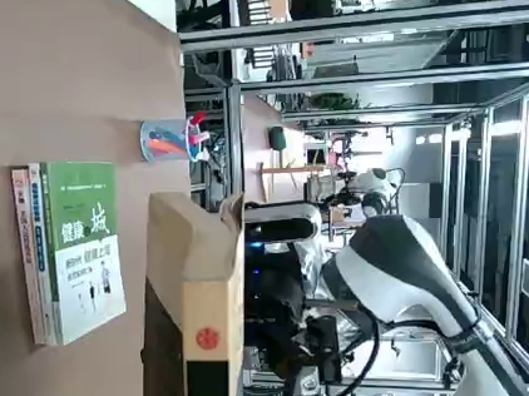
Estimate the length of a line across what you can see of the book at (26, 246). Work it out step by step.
Actual size ≈ 22.3 cm
Edges: (19, 170), (37, 342)
Size in the image = √((37 − 19)² + (342 − 170)²) = 173 px
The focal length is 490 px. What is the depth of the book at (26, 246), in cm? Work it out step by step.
Depth = focal length × actual size / size in the image = 490 × 22.3 / 173 = 63.2 cm
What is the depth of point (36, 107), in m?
0.641
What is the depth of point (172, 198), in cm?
19.2
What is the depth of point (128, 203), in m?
0.910
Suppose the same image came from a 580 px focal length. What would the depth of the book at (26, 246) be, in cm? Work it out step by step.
Depth = focal length × actual size / size in the image = 580 × 22.3 / 173 = 74.8 cm
